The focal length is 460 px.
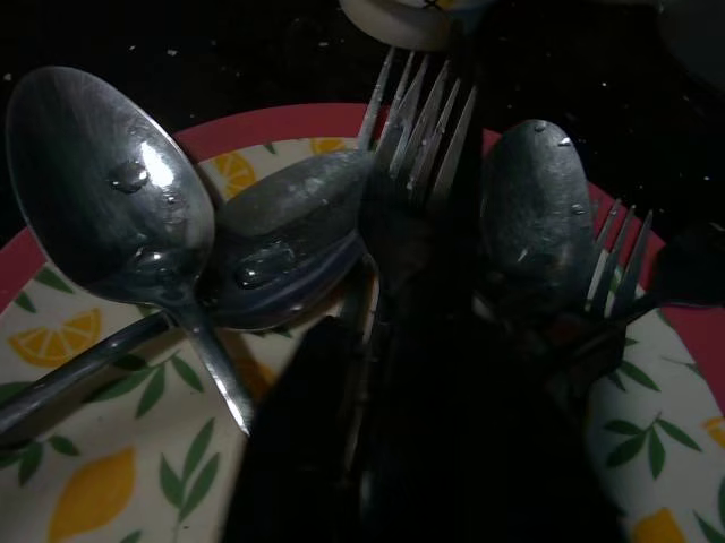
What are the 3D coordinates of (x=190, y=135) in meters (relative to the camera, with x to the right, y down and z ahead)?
(-0.058, -0.045, 0.153)

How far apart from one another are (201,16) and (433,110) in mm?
144

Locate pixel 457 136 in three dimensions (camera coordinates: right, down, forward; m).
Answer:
(0.027, -0.039, 0.136)

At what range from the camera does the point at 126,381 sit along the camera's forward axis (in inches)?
4.56

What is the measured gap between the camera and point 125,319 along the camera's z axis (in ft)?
0.39

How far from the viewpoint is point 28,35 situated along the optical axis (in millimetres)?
188

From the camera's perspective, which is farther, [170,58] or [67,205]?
[170,58]

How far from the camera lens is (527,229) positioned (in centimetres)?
13.4

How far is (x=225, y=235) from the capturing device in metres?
0.13

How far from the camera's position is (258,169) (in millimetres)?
149

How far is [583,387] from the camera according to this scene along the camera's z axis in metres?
0.11

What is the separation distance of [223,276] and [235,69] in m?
0.12

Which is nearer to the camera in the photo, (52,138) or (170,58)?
(52,138)

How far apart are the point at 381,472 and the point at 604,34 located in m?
0.30

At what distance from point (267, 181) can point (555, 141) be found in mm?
92

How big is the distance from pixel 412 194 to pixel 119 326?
0.08 meters

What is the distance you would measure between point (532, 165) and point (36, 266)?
14.9cm

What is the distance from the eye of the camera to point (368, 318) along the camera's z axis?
120 millimetres

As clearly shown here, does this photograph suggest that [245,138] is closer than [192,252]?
No

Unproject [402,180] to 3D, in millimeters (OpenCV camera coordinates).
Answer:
(10, -25, 128)

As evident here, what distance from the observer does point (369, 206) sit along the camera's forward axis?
126mm
